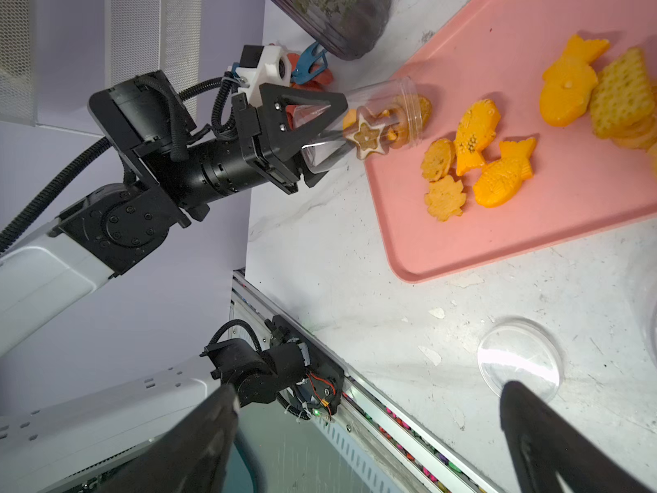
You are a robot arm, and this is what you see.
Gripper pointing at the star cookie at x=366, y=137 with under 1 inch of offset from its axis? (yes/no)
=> no
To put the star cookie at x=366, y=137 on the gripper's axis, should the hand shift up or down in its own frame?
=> up
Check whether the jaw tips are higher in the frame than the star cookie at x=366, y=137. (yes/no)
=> no
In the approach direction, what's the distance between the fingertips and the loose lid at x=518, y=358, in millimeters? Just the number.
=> 117
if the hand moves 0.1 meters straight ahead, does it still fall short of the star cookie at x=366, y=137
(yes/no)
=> yes
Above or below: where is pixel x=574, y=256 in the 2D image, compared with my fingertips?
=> above
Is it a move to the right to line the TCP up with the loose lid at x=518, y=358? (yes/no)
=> yes
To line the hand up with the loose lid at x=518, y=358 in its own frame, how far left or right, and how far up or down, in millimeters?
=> right by 136, then down by 112
